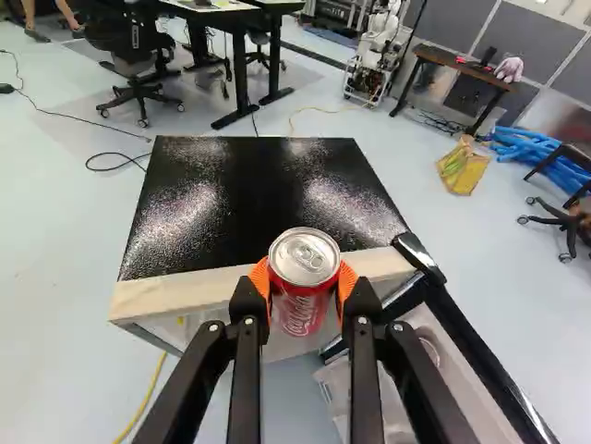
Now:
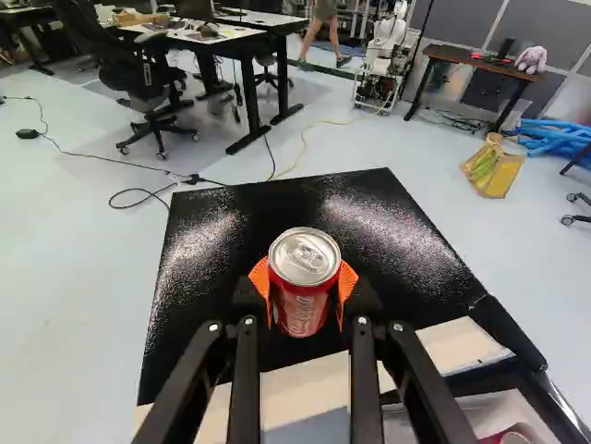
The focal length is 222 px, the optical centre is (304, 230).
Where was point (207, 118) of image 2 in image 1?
[194, 90]
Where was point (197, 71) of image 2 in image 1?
[186, 41]
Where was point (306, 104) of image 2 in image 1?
[296, 89]
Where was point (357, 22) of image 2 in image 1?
[355, 13]
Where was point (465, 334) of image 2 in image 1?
[388, 258]
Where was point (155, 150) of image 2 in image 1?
[137, 116]
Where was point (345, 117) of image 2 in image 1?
[334, 106]
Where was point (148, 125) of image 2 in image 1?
[131, 90]
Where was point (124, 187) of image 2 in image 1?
[102, 150]
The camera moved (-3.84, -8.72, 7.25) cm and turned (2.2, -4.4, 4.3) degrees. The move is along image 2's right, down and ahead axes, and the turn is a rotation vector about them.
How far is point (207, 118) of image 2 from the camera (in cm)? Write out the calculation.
Same point in image 1: (194, 90)
Lens distortion: small
With the camera's turn undone = (194, 90) rotated by (-2.2, 4.4, -4.3) degrees = (207, 114)
Shift in y = 114 - 118 = -4 px, too small to triangulate
Estimated depth ≈ 233.9 cm
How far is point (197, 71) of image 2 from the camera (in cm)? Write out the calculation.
Same point in image 1: (186, 41)
Lens distortion: small
With the camera's turn undone = (186, 41) rotated by (-2.2, 4.4, -4.3) degrees = (198, 70)
Shift in x = 198 - 197 = 1 px, too small to triangulate
Estimated depth ≈ 323.4 cm
